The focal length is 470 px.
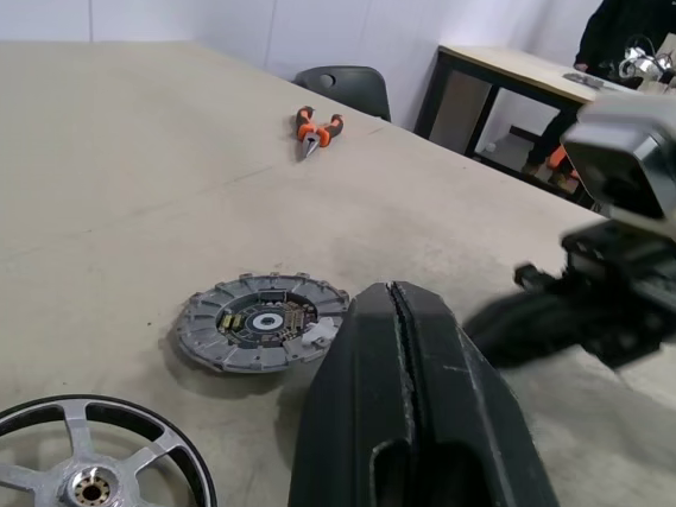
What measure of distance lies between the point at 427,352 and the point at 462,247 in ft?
1.040

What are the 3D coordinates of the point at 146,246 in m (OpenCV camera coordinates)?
(-0.112, -0.004, 0.278)

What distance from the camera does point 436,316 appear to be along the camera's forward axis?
77 millimetres

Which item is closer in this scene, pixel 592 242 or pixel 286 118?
pixel 592 242

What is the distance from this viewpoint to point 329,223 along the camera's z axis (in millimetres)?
352

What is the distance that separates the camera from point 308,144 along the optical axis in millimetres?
455

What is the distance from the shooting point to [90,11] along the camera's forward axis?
60.9 cm

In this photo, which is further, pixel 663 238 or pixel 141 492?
pixel 663 238

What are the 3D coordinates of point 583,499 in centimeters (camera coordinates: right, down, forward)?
(10.8, 10.8, 20.0)

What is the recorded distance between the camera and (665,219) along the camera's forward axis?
7.53 inches

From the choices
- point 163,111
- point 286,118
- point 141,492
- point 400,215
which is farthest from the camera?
point 286,118

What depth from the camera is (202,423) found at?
0.189 metres

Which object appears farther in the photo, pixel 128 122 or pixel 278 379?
pixel 128 122

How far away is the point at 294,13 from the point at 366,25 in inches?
9.38

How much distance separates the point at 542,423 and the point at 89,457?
20.1 cm

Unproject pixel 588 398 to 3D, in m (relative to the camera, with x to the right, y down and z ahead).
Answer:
(0.140, 0.081, 0.256)

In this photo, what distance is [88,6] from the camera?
604 millimetres

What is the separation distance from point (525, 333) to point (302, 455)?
0.571 ft

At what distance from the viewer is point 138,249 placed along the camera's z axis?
27.3 cm

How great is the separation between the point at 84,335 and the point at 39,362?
0.071ft

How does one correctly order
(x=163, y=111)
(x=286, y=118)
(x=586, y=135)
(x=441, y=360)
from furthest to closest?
(x=286, y=118) > (x=163, y=111) > (x=586, y=135) > (x=441, y=360)

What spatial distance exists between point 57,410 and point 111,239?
13.6cm

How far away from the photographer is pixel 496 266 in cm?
36.0
